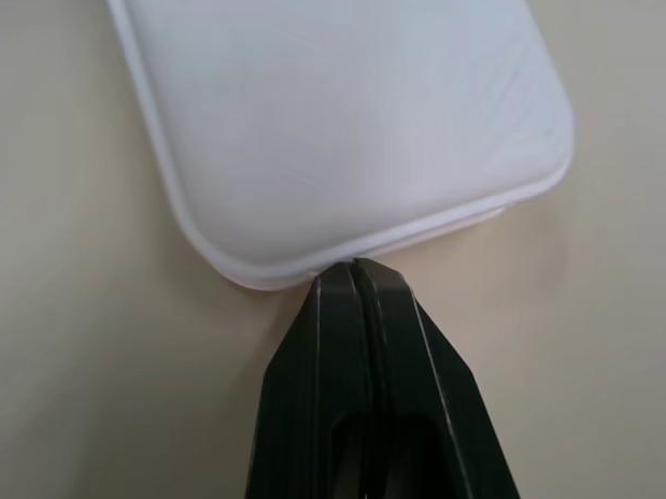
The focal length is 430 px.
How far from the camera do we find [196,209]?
0.271ft

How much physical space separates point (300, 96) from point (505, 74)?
2.08 inches

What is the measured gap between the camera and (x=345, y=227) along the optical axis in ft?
0.284

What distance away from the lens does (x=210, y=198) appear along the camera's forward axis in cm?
8.3

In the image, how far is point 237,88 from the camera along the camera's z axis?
8.9cm

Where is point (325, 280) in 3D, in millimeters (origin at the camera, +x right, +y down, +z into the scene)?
(-1, 6, 77)

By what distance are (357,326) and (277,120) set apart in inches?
1.88

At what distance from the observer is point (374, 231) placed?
88mm

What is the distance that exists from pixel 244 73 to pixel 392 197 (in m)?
0.041

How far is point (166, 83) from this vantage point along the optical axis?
0.280 feet

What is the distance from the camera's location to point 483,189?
9.7 cm

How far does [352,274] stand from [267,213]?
2.2 centimetres

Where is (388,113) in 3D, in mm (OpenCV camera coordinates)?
(13, -31, 96)

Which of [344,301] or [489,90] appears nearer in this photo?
[344,301]

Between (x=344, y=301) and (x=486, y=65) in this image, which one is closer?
(x=344, y=301)

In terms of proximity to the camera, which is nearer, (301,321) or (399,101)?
(301,321)

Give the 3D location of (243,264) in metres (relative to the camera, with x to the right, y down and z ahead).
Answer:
(-0.017, 0.003, 0.082)

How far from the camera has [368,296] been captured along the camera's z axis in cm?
7.1

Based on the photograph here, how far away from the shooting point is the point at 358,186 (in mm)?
90
